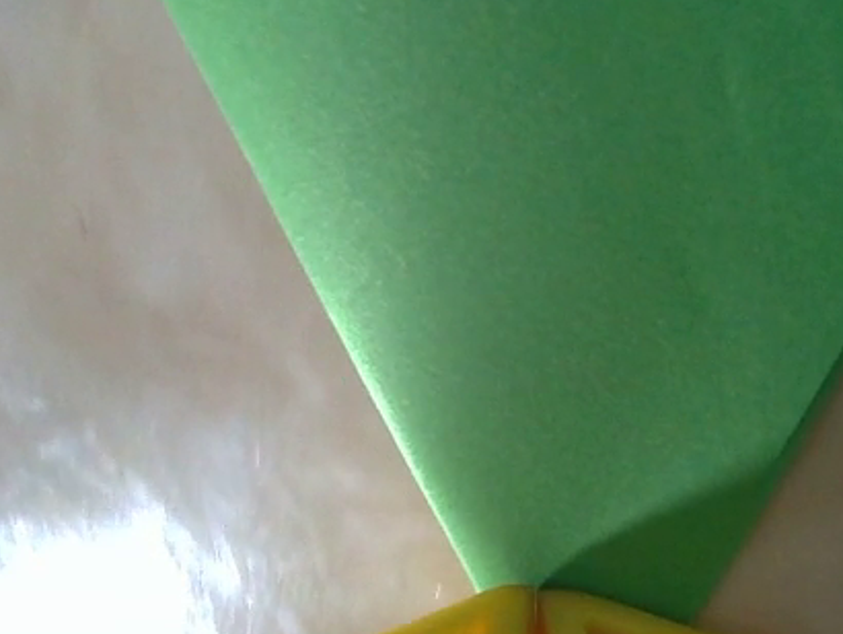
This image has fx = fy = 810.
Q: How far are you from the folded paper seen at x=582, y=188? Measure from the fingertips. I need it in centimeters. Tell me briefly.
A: The folded paper seen at x=582, y=188 is located 5 cm from the end effector's fingertips.
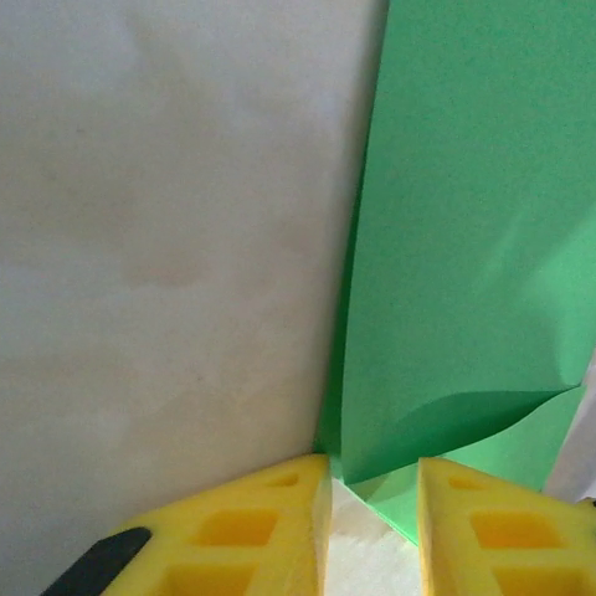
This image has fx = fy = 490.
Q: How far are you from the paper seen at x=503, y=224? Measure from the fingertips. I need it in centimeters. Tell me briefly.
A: The paper seen at x=503, y=224 is located 6 cm from the end effector's fingertips.
